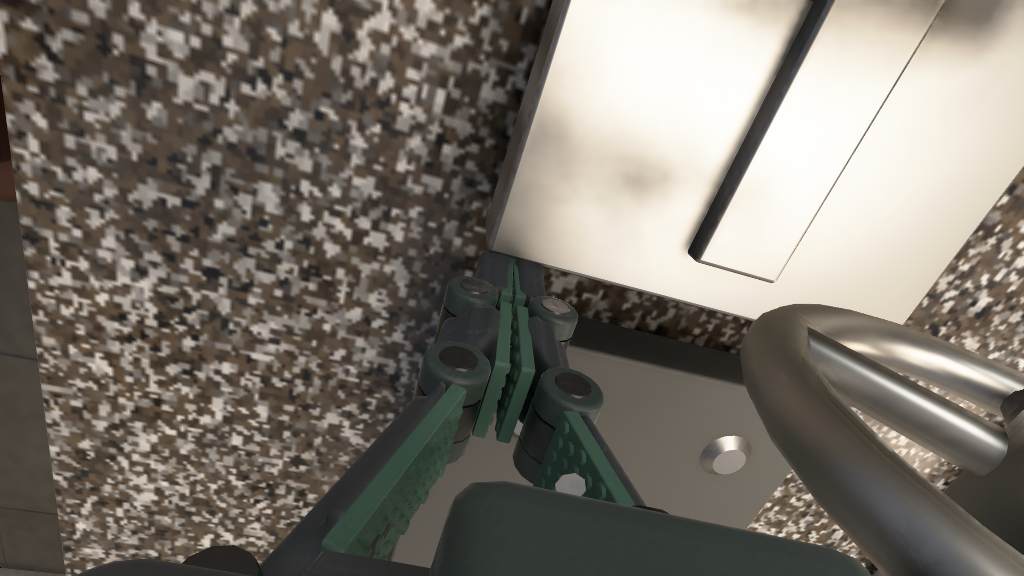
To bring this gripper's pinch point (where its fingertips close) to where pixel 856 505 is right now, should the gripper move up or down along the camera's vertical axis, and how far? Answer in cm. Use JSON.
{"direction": "down", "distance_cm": 2.1}

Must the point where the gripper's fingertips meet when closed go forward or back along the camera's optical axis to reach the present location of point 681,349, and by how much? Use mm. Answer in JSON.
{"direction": "forward", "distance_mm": 56}

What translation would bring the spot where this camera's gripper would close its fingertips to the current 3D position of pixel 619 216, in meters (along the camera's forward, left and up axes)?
(0.002, -0.041, 0.032)

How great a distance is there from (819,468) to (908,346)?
0.260ft

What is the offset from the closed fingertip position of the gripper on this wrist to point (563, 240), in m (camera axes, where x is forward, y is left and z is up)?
(0.004, -0.021, 0.023)

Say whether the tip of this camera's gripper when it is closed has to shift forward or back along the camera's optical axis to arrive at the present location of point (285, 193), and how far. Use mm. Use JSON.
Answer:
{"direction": "forward", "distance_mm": 39}

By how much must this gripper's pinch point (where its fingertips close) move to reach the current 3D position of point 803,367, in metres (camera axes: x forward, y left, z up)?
(-0.093, -0.050, -0.007)

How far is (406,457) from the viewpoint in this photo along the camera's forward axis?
0.271 feet

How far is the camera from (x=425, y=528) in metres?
0.24

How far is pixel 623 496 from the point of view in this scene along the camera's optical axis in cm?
8.9

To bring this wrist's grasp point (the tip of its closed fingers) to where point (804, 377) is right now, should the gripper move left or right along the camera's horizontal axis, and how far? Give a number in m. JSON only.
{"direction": "right", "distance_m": 0.049}

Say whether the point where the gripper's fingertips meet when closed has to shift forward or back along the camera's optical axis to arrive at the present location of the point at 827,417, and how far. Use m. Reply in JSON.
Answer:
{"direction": "back", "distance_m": 0.104}

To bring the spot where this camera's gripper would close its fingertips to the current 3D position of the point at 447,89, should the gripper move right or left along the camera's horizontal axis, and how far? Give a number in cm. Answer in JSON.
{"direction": "left", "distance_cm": 2.3}

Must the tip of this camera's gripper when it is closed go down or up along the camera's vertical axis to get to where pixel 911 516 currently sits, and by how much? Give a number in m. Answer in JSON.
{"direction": "down", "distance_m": 0.020}

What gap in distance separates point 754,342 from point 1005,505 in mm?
45

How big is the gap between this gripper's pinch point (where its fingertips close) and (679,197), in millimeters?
73

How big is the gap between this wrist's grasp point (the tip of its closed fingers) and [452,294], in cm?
3.3

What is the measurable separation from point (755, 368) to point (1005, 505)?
44 mm

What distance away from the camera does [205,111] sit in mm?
194

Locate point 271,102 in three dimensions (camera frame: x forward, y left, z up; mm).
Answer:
(194, 96, 74)
